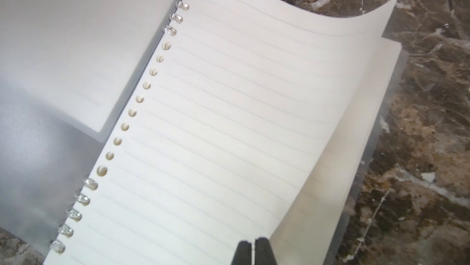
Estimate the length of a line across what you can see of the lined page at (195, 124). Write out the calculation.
Physical size ~ 12.7 cm
Edges: (134, 91), (304, 183)
Apparent size = sqrt((304 - 134)**2 + (183 - 91)**2) = 193 px
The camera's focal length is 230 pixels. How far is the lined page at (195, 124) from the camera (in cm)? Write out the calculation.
Depth = focal length * physical size / apparent size = 230 * 12.7 / 193 = 15.1 cm
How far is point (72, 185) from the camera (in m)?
0.150
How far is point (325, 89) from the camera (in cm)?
14.6
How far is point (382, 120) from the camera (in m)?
0.139
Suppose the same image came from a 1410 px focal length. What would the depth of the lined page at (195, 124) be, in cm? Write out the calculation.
Depth = focal length * physical size / apparent size = 1410 * 12.7 / 193 = 92.8 cm
